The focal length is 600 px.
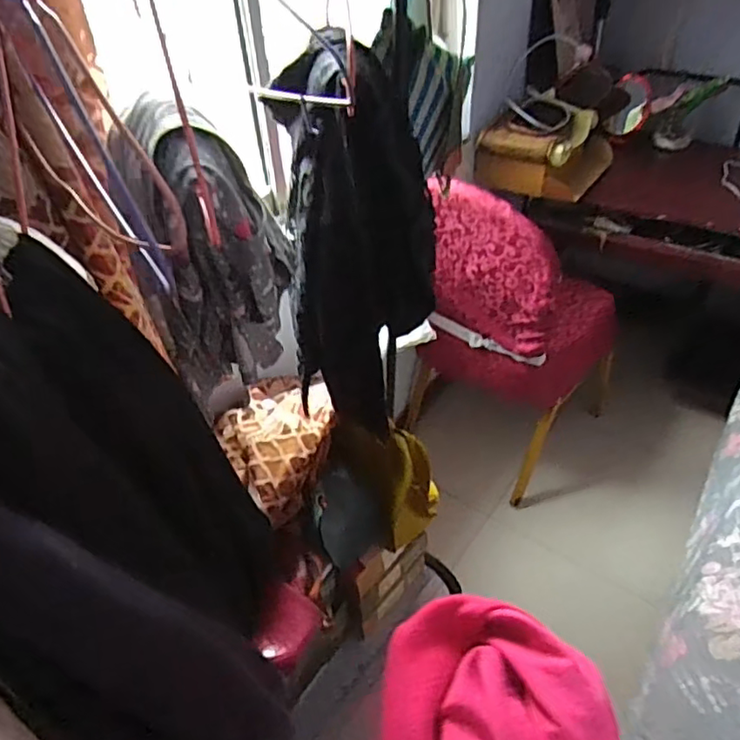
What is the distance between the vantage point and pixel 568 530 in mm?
1711

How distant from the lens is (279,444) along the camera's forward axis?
3.395 ft

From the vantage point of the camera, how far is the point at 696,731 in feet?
2.73

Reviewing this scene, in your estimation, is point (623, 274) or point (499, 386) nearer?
point (499, 386)

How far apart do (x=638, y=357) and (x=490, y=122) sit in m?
0.96

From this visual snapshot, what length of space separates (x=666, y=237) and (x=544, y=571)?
1.03m

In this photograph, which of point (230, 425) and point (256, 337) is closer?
point (256, 337)

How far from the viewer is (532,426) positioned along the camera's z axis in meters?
1.64

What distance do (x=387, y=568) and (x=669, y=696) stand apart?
0.58 m

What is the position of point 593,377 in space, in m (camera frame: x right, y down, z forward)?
(0.823, 0.027, 2.215)

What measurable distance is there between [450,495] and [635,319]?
871 mm

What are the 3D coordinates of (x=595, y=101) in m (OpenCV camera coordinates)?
(0.647, -0.769, 1.721)

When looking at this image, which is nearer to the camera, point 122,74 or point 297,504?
point 122,74

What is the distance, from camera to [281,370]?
1.25 metres

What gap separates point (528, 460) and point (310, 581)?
0.90 metres

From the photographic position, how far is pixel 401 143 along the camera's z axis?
0.69 metres

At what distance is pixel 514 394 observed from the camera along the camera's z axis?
1610 millimetres

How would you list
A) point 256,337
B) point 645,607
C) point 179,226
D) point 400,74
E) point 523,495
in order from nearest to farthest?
point 179,226
point 256,337
point 400,74
point 645,607
point 523,495

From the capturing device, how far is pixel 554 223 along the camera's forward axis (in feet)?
5.78

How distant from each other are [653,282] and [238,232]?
170.2 centimetres

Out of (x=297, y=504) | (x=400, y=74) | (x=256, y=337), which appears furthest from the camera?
(x=297, y=504)

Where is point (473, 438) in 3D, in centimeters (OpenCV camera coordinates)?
(30.4, 20.2, 177.2)

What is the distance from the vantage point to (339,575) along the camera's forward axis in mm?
1192
